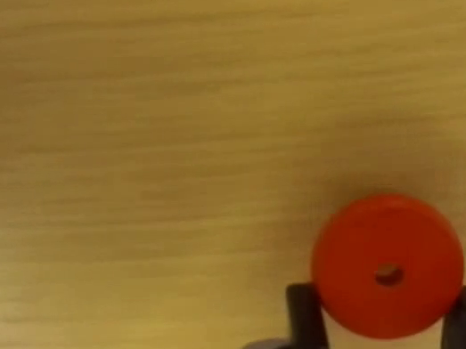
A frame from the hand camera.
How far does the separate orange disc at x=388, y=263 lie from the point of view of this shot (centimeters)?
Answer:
15.8
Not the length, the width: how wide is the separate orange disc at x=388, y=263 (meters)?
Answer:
0.036
